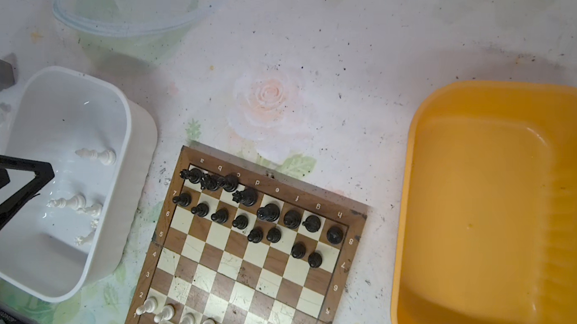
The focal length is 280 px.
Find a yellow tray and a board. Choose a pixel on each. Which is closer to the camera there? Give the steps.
Yellow tray: at (503, 271), depth: about 29.2 cm
Board: at (230, 280), depth: about 33.3 cm
Compare the depths: 29.2 < 33.3
Closer: yellow tray
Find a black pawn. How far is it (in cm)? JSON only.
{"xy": [182, 200], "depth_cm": 34.0}
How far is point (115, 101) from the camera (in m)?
0.388
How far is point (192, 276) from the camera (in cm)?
34.2
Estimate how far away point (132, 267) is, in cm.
37.6
